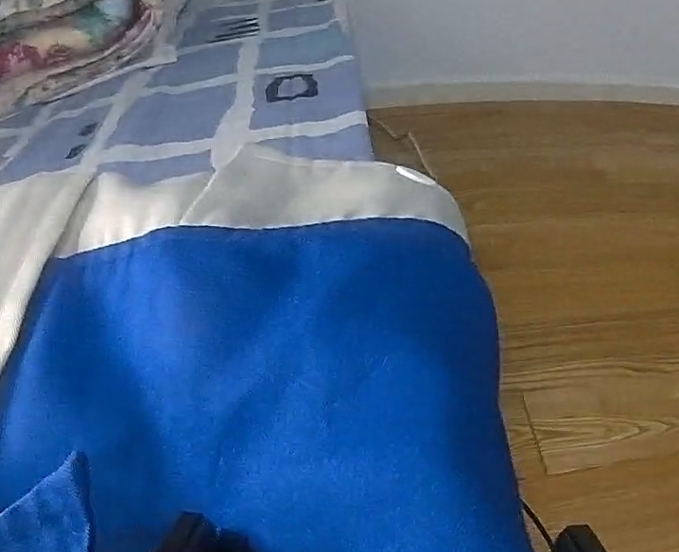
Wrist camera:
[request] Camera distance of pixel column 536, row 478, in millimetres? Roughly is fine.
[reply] 568 millimeters
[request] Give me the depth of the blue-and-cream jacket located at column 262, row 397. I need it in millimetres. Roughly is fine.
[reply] 128 millimeters
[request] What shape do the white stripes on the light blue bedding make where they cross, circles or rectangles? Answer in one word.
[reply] Rectangles
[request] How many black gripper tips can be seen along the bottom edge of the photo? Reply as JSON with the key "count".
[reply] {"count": 2}
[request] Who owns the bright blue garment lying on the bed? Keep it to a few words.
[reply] Can't tell from the photo.
